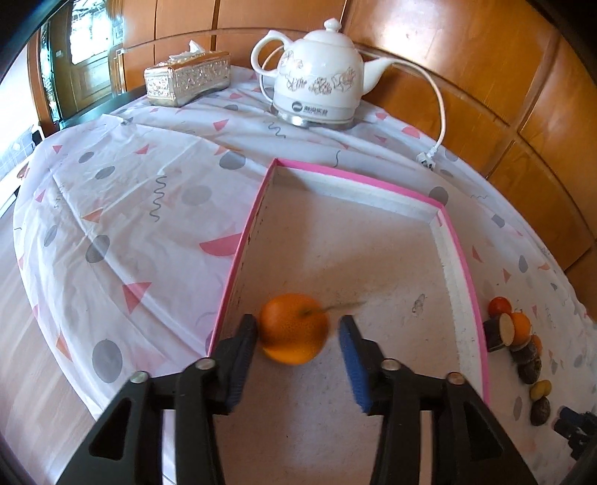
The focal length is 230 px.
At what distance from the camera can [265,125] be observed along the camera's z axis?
28.4cm

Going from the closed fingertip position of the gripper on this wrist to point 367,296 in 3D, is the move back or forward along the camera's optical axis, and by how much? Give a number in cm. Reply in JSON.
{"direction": "forward", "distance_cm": 3.6}

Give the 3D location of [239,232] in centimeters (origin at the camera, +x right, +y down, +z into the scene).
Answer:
(-4.7, -2.3, 18.4)

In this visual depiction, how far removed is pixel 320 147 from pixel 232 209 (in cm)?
14.0

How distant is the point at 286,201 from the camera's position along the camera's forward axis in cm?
20.6

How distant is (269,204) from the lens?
20.1cm

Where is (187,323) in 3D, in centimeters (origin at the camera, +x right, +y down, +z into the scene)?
(-7.1, 4.2, 13.5)

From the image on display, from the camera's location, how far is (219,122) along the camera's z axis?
291 millimetres

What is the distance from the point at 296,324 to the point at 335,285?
67mm

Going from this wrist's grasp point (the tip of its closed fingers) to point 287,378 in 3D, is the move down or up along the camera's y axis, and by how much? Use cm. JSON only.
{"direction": "down", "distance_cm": 3.6}

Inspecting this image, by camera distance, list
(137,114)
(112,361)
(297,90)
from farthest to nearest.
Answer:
(137,114) > (297,90) > (112,361)

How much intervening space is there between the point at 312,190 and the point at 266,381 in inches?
6.85

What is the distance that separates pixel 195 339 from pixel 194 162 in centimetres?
19.8

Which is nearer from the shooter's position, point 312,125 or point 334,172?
point 334,172

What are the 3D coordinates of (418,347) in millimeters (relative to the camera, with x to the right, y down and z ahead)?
(93, 67, 148)

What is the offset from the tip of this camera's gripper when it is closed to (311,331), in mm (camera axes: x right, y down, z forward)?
(8, 1, -21)

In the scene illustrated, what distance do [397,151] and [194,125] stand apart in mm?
332

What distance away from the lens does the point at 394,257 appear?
0.192 m

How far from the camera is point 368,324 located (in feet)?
0.504

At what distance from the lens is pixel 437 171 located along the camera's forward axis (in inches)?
12.95

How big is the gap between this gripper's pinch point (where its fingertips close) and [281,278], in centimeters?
4.0

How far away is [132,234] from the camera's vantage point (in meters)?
0.164

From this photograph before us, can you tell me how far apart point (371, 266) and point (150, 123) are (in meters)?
0.409

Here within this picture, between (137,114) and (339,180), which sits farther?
(137,114)

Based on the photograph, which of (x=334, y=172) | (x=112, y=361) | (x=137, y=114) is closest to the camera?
(x=112, y=361)

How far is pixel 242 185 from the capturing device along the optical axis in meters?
0.216

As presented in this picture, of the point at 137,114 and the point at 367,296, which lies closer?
the point at 367,296
